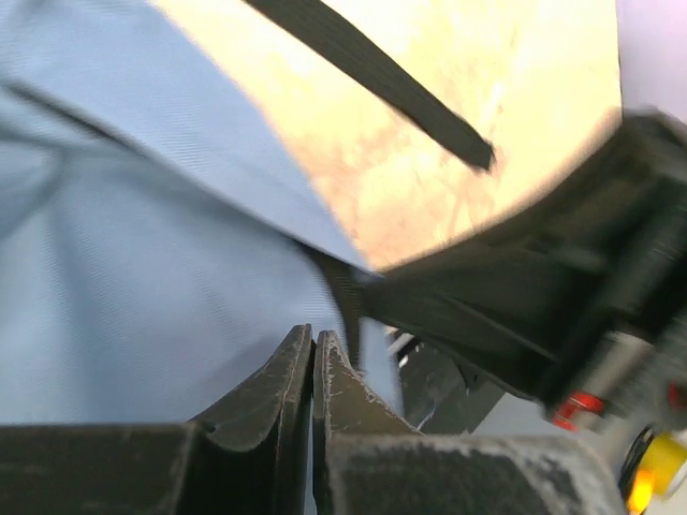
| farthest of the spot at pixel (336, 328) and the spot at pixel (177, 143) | the spot at pixel (336, 328) |
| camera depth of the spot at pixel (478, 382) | 409 millimeters |
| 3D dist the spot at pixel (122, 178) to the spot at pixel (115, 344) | 65 millimeters |
